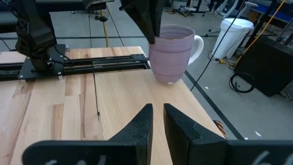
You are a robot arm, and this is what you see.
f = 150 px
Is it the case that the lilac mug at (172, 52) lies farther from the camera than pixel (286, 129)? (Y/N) N.
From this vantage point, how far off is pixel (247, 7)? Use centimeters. 285.7 centimeters.
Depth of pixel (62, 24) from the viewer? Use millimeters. 2697 millimeters.
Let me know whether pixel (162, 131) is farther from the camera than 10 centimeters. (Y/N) Y.
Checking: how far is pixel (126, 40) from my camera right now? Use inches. 102.8 inches.
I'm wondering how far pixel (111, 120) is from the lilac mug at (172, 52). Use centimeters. 15.1 centimeters.
